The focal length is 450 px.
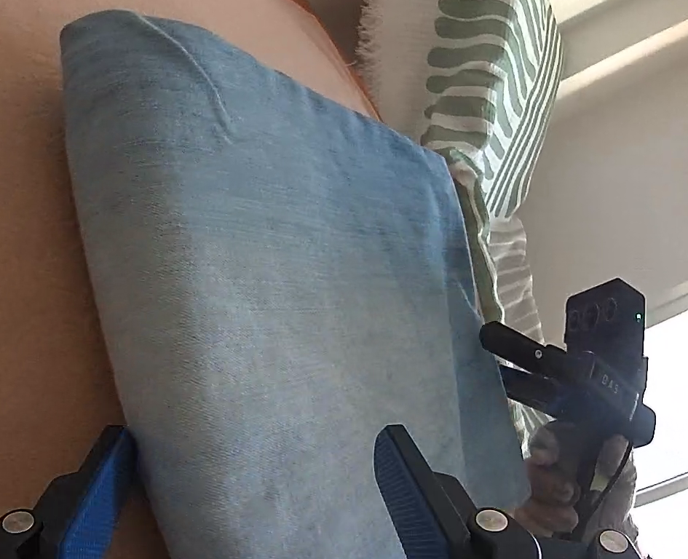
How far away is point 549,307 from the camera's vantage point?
1288 millimetres

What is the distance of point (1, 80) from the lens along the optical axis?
123mm

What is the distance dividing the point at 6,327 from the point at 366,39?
1.956ft

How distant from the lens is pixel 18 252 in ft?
0.365

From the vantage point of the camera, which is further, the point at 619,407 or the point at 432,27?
the point at 432,27

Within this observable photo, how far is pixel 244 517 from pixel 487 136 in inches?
20.90

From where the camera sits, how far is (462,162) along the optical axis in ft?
1.723

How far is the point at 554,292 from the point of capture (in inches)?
50.30

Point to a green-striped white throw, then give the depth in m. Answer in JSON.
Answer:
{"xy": [490, 73], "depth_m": 0.529}

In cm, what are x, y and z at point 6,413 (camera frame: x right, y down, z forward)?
(-8.8, 3.5, 9.0)

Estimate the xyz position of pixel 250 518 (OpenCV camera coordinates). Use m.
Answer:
(-0.022, 0.061, 0.102)

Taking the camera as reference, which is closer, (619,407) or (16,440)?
(16,440)

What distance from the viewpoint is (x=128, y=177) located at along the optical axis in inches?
4.35

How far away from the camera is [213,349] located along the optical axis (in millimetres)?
110

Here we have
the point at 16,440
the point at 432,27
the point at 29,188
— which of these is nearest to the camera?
the point at 16,440

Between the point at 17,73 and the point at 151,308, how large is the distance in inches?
4.88

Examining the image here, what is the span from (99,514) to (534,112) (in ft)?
2.832

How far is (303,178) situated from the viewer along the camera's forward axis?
0.171 metres

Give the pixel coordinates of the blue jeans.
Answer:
(279,298)
